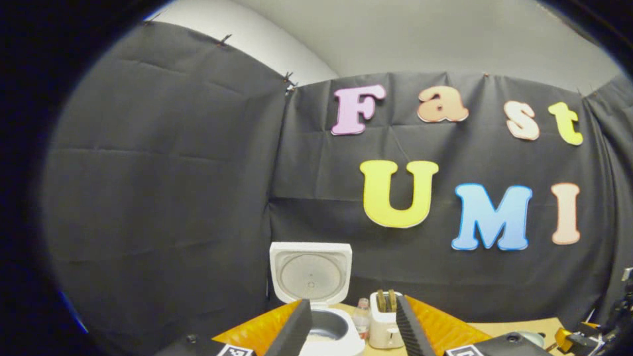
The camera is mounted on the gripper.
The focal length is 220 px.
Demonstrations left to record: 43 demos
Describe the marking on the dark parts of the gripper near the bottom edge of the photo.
black-and-white square marker patterns
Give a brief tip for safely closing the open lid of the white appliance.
Press it down gently from the top
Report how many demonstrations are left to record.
43 demos
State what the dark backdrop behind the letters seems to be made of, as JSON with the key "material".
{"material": "fabric"}
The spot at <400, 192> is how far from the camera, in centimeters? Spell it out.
ninety centimetres
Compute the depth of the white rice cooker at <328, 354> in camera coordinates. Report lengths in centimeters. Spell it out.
thirty-four centimetres
